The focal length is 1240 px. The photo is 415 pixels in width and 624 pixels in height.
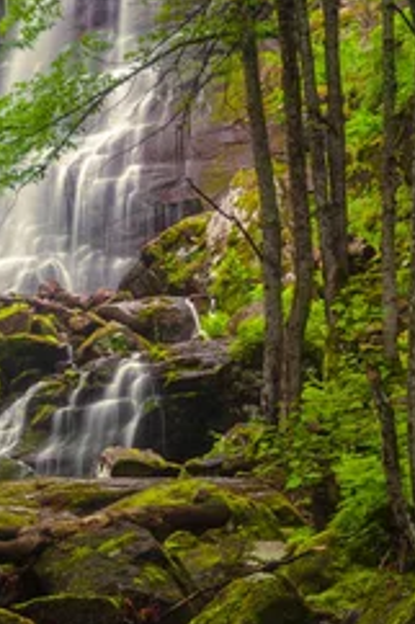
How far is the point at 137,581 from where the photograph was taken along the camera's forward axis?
10336 millimetres

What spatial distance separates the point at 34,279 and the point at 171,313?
6.02 m

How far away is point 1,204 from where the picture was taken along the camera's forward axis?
3343cm

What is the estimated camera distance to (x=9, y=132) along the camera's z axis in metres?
12.2

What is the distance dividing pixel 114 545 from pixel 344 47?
32.8 feet

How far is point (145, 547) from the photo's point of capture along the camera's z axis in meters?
10.8

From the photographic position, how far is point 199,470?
598 inches

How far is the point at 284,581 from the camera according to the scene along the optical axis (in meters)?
9.13

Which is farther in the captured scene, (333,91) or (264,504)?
(333,91)

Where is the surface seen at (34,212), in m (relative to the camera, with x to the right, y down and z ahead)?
(-4.34, -2.48, 31.32)

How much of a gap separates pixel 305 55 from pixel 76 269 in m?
15.1

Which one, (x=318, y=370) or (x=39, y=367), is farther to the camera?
(x=39, y=367)

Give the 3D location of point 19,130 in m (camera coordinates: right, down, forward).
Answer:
(-1.84, -1.76, 12.21)

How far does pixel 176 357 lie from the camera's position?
2051 centimetres

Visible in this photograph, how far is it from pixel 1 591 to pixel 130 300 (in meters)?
15.8

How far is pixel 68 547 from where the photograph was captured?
1059 cm

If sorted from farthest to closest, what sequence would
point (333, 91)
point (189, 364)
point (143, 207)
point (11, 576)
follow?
point (143, 207), point (189, 364), point (333, 91), point (11, 576)

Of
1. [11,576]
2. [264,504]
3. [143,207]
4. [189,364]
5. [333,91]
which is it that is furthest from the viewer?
[143,207]

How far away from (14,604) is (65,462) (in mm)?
9334

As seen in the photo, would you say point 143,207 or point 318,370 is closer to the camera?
point 318,370

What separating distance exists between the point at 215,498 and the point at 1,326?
12.8 metres

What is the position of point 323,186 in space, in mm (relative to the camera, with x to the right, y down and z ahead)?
(1304, -1398, 14140)

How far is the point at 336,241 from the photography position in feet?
45.3
